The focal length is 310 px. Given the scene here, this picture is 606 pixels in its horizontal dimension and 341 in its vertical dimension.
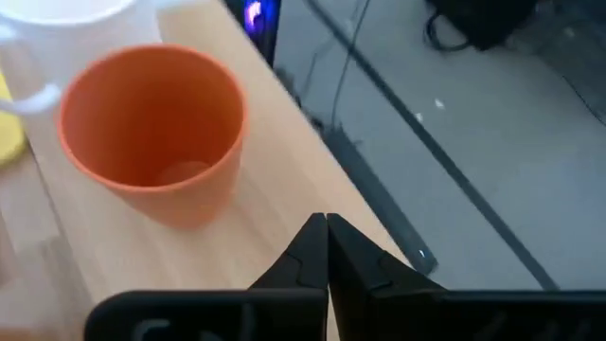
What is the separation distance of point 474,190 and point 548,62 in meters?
1.226

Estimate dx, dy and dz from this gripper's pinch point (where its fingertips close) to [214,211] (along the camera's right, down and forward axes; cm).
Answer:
(-6.5, 0.7, 8.7)

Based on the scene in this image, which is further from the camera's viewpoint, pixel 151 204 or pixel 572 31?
pixel 572 31

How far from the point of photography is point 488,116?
1744mm

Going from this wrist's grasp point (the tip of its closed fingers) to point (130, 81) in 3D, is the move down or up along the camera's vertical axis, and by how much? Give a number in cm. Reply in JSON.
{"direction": "up", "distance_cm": 6.5}

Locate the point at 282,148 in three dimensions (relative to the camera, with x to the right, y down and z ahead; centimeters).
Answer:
(-1.5, -2.0, 25.5)

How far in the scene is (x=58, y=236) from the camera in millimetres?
333

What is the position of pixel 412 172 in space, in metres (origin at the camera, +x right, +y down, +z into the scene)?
(0.553, 0.003, 1.520)

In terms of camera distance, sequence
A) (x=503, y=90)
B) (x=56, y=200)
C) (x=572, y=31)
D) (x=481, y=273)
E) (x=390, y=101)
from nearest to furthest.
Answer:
(x=56, y=200)
(x=481, y=273)
(x=390, y=101)
(x=503, y=90)
(x=572, y=31)

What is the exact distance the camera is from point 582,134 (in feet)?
5.899

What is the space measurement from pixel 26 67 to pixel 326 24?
5.986 ft

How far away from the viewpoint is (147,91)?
167 mm

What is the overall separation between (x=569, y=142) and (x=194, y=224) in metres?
2.255

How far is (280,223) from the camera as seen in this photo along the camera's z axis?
0.230 m

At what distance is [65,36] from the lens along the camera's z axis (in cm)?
16.3

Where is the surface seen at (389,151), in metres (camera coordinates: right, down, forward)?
(0.449, -0.107, 1.549)

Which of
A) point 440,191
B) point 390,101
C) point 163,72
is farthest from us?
point 390,101

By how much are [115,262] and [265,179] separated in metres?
0.116

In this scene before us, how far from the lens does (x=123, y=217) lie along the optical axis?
21.3 centimetres

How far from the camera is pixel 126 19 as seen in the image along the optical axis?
172mm

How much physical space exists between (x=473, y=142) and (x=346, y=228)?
71.78 inches

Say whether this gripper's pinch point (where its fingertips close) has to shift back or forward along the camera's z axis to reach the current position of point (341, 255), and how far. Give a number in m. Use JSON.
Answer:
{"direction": "back", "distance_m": 0.030}

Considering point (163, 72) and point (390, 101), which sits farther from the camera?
point (390, 101)

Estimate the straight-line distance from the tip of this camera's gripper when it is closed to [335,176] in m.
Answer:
0.146

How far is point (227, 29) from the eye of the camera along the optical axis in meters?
0.299

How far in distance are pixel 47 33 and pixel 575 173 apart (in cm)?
222.7

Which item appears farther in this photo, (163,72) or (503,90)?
(503,90)
